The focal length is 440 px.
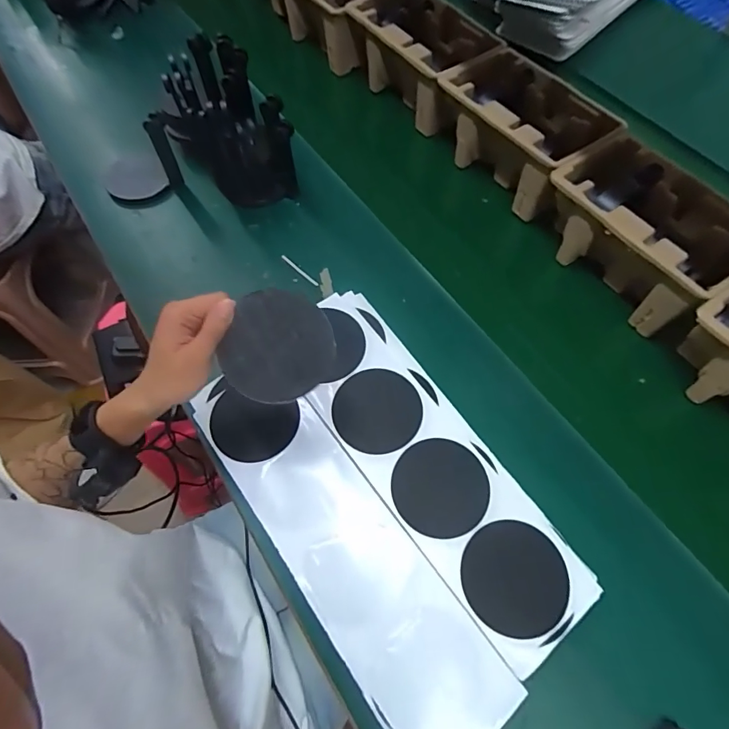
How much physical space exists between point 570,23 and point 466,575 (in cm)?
92.0

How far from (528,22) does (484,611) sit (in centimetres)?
97.4

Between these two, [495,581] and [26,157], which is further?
[26,157]

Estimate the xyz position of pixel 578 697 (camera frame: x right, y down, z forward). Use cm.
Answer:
(19.6, 30.5, 40.3)

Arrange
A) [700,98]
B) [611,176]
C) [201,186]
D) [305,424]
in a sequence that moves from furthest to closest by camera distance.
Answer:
1. [700,98]
2. [201,186]
3. [611,176]
4. [305,424]

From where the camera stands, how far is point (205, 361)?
0.358m

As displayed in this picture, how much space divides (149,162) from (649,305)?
694 millimetres

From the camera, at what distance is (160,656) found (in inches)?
11.17

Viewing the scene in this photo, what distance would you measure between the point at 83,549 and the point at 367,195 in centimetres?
64.6

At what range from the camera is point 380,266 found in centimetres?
58.2

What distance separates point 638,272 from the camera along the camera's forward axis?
0.545m

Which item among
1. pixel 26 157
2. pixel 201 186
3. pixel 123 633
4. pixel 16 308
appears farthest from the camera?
pixel 16 308

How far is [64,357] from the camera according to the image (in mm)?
1185

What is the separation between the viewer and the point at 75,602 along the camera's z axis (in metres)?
0.255

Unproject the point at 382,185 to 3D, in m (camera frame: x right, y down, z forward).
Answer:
(0.031, -0.304, 0.746)

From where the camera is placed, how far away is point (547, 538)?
1.349 feet

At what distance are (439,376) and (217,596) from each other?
354 millimetres

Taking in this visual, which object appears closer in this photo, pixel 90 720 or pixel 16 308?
pixel 90 720

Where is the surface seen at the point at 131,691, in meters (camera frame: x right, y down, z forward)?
(-0.132, 0.185, 0.249)

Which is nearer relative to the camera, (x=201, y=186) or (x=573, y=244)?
(x=573, y=244)

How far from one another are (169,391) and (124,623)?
0.164 m

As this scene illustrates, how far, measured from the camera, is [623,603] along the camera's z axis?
441mm

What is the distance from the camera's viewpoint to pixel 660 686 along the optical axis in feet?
1.326
